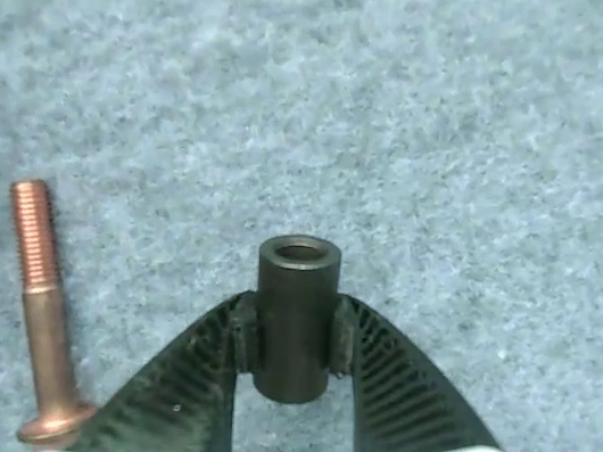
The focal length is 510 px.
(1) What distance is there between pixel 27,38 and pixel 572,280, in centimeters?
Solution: 16.2
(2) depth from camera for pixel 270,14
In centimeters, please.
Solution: 13.6
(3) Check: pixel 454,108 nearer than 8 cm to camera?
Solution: no
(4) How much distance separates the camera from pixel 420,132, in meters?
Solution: 0.137
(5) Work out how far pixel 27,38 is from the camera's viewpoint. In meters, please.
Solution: 0.140
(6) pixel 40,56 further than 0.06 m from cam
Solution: yes
